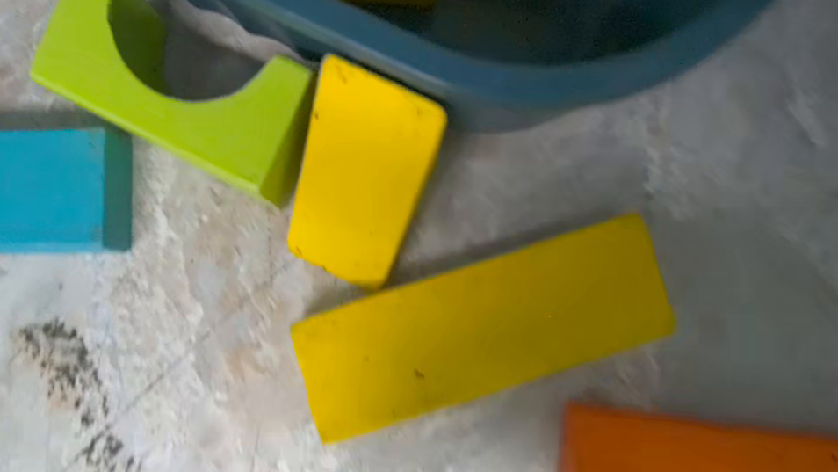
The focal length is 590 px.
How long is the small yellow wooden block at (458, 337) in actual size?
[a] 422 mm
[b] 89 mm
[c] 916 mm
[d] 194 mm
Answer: [b]
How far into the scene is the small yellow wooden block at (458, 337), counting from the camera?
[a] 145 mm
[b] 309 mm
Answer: [a]
